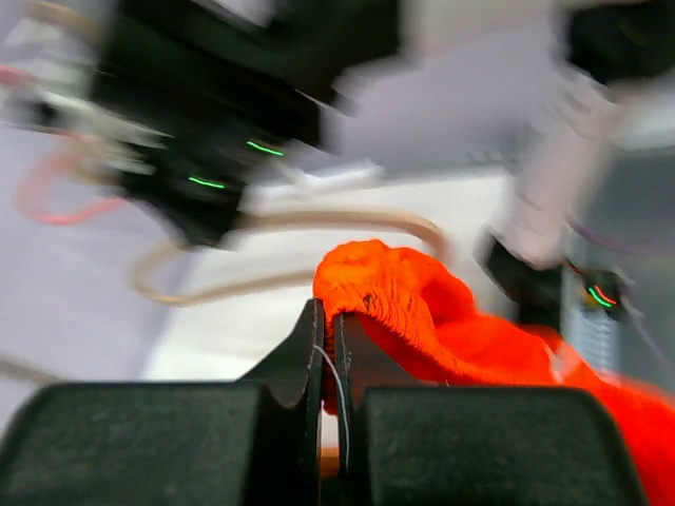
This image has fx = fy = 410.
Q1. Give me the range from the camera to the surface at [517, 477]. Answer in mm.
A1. Maybe 30 millimeters.

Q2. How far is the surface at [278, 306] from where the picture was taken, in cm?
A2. Roughly 78.3 centimeters.

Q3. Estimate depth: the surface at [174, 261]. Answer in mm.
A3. Maybe 976 millimeters.

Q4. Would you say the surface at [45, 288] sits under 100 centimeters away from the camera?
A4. Yes

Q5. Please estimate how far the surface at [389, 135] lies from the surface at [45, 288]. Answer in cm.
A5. About 69.8 centimeters apart.

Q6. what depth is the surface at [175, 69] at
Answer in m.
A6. Looks like 0.190 meters.

